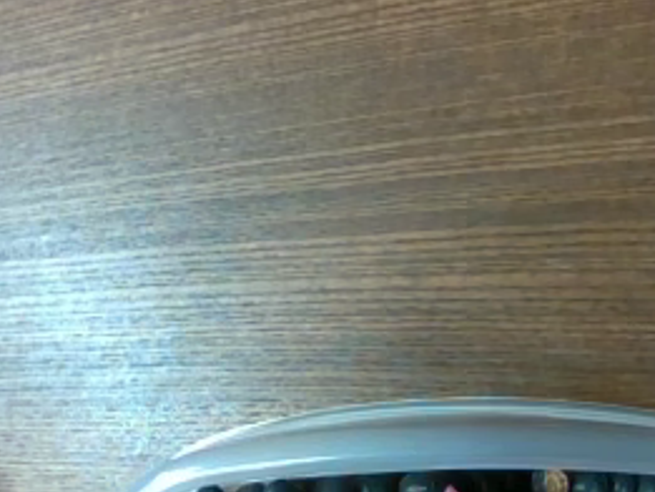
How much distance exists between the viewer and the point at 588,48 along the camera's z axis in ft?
0.731

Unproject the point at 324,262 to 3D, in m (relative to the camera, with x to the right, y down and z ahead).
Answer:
(0.000, 0.005, 0.246)

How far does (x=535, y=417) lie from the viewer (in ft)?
0.484

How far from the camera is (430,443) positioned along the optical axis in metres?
0.154

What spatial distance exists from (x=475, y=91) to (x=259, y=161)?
0.070 m

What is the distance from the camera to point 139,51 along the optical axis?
0.281 metres

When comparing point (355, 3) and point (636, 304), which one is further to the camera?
point (355, 3)

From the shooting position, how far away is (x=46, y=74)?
295mm

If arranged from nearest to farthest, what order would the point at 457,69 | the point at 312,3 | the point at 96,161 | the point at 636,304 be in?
the point at 636,304 < the point at 457,69 < the point at 312,3 < the point at 96,161

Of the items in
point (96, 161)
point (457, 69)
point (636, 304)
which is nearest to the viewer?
point (636, 304)

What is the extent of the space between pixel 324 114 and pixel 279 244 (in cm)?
4.2

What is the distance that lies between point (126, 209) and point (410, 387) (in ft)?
0.371

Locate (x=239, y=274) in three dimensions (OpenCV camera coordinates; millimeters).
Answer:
(-27, 9, 256)

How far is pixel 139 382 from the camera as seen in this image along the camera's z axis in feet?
0.870

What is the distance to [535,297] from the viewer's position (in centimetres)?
22.0

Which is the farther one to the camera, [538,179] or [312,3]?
[312,3]

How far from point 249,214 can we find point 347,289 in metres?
0.041

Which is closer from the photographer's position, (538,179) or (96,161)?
(538,179)

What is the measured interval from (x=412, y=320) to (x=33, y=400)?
0.136 meters

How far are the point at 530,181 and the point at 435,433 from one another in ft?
0.314

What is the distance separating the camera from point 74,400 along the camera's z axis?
274 millimetres

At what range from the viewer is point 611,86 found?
0.219 metres

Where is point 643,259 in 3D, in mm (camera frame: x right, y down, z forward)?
(84, 4, 210)
